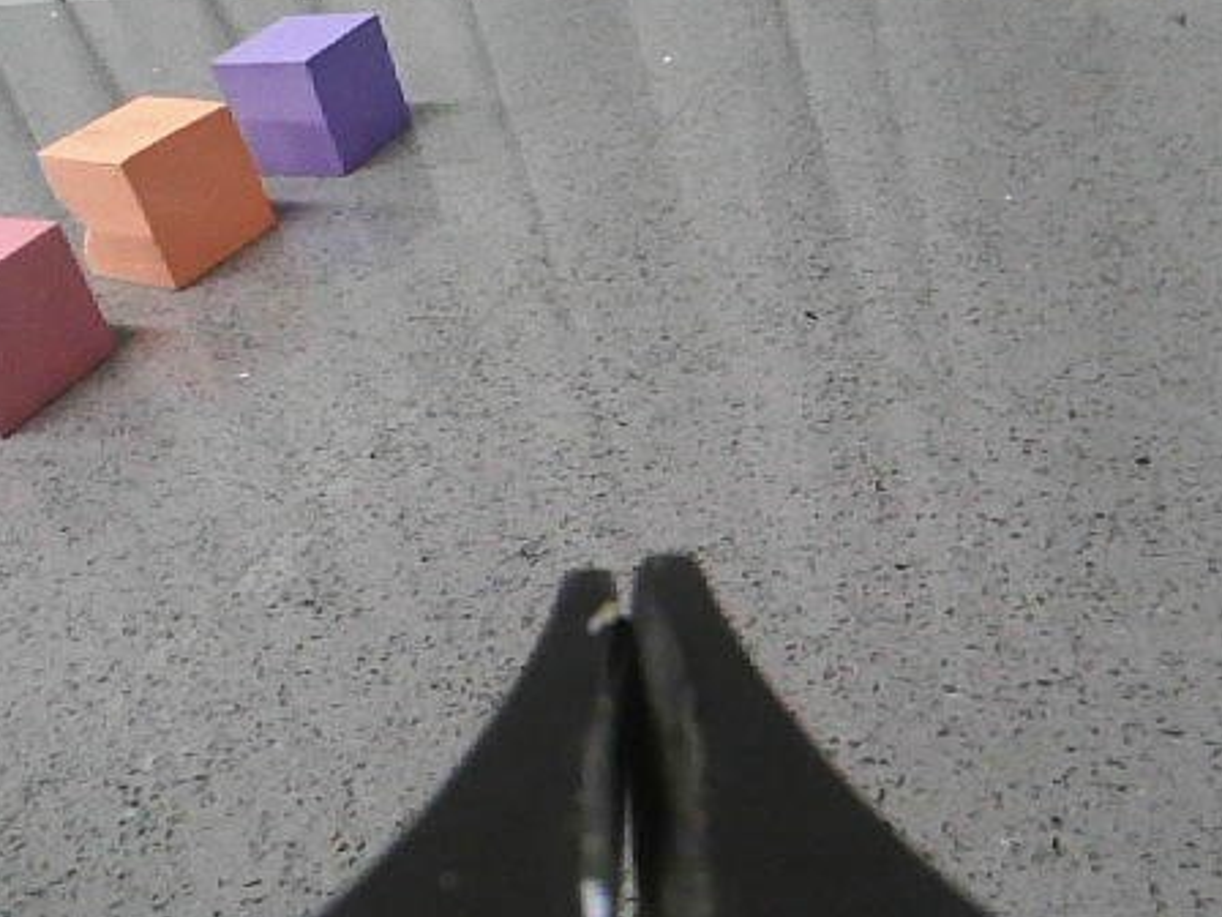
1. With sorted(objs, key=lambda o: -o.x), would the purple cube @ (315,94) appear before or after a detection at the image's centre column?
After.
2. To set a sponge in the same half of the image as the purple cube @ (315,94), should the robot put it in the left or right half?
Left.
